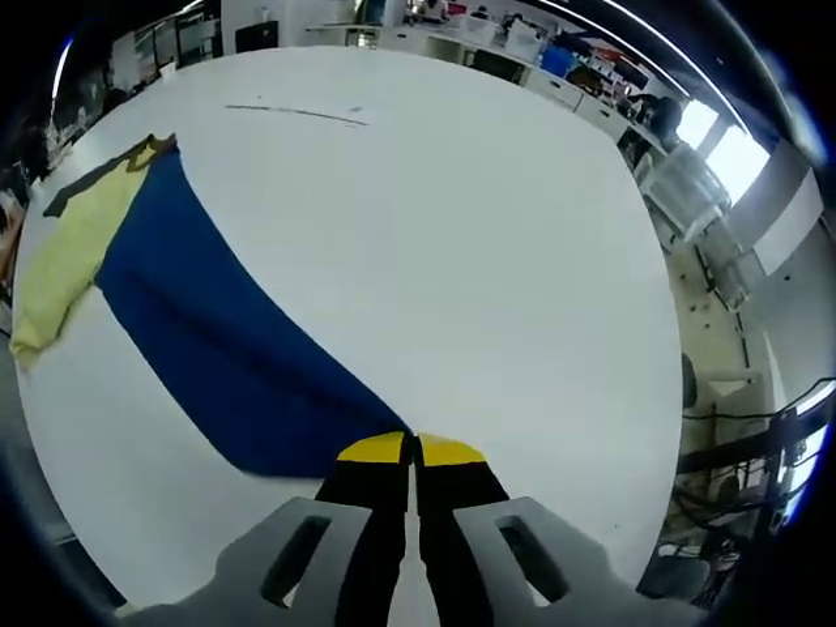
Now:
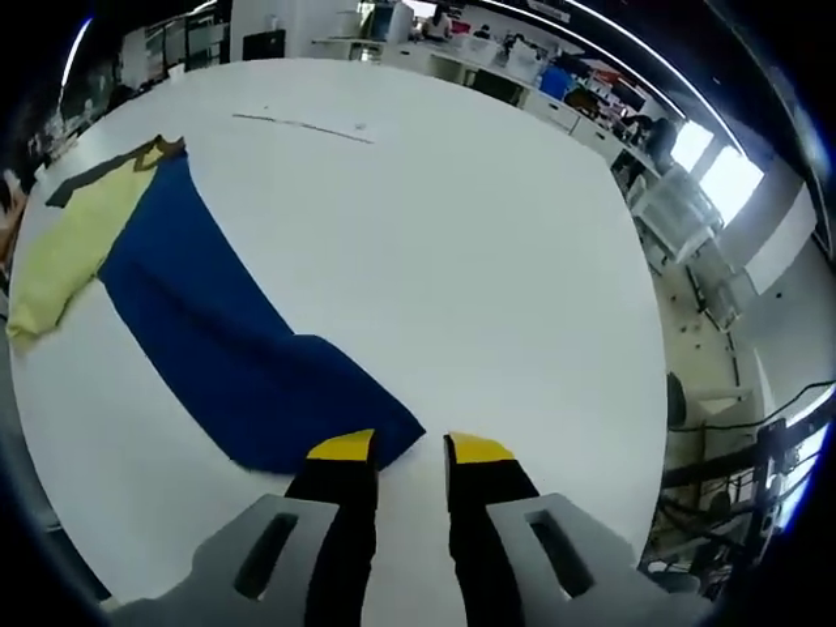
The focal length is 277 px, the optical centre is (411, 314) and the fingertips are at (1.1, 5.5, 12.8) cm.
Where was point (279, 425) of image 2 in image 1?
[282, 427]
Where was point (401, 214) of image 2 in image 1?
[401, 197]
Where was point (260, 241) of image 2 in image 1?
[255, 233]
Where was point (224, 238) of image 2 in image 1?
[218, 234]
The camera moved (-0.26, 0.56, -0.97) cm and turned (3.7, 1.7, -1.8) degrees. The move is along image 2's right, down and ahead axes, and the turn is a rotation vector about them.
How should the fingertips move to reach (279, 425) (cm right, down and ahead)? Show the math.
In image 1: (282, 427)
Lens distortion: significant, but it mostly cancels in the depth
Corrected for the turn = (282, 427) rotated by (-3.7, -1.7, 1.8) degrees = (264, 446)
Parallax in y = 446 - 425 = 21 px
Pixels from centre = 446 - 314 = 132 px
Depth = (focal length * move down - pixels from centre * move ahead) / parallax = (277 * 0.56 - 132 * (-0.97)) / 21 = (155.12 - (-128.04)) / 21 = 283.16 / 21 = 13.5 cm
Right of the camera: about -7.4 cm
Down from the camera: about 6.3 cm
Offset = (right, down, depth) - fingertips = (-7.4, 6.3, 13.5) - (1.1, 5.5, 12.8) = (-8.5, 0.8, 0.7) cm
Between the fingers? no
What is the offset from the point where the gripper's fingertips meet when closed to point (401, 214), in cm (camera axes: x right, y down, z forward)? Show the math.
In image 1: (401, 197)
Lens distortion: small
Corrected for the turn = (401, 197) rotated by (-3.7, -1.7, 1.8) degrees = (396, 217)
Parallax in x = 396 - 401 = -5 px, too small to triangulate
Estimated depth: about 23.5 cm
Right of the camera: about -0.8 cm
Down from the camera: about -8.9 cm
Offset = (right, down, depth) - fingertips = (-0.8, -8.9, 23.5) - (1.1, 5.5, 12.8) = (-1.9, -14.4, 10.7) cm
Between the fingers? no
